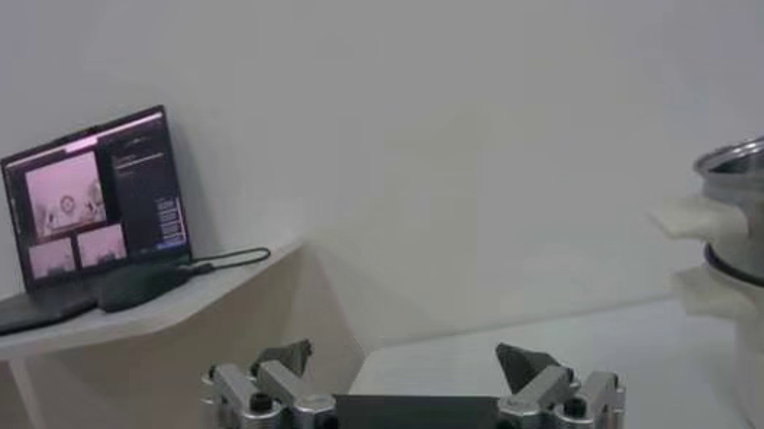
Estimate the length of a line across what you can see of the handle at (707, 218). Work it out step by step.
Physical size ~ 6.7 cm
Opposite edges: (650, 212), (746, 223)
Apparent size = sqrt((746 - 650)**2 + (223 - 212)**2) = 97 px
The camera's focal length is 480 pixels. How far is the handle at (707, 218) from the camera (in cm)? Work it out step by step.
Depth = focal length * physical size / apparent size = 480 * 6.7 / 97 = 33.2 cm
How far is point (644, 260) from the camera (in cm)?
65.5
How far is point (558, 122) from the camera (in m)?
0.649
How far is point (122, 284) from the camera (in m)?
0.516
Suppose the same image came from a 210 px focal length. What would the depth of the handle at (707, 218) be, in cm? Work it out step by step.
Depth = focal length * physical size / apparent size = 210 * 6.7 / 97 = 14.5 cm
